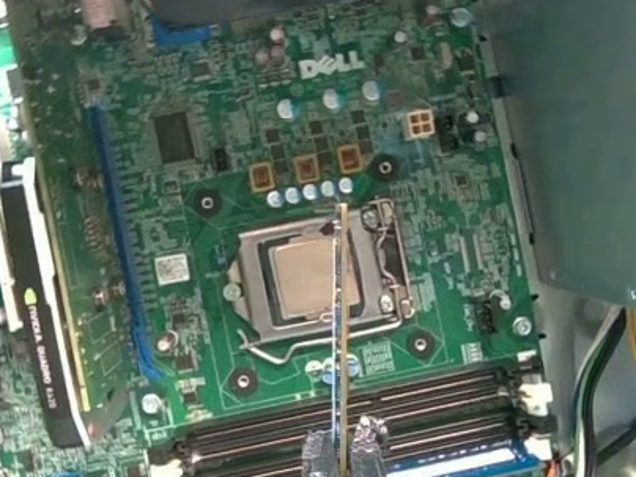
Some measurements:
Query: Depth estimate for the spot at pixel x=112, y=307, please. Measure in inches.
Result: Its depth is about 8.8 in.
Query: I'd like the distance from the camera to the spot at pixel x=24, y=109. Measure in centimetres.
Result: The depth is 18.2 cm.
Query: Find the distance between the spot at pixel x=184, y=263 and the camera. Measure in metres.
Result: Depth: 0.257 m.
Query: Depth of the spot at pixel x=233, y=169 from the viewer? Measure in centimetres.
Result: Estimated at 25.7 cm.
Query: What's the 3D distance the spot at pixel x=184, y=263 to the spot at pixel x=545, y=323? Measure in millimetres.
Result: They're about 158 mm apart.
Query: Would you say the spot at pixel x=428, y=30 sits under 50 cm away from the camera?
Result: yes
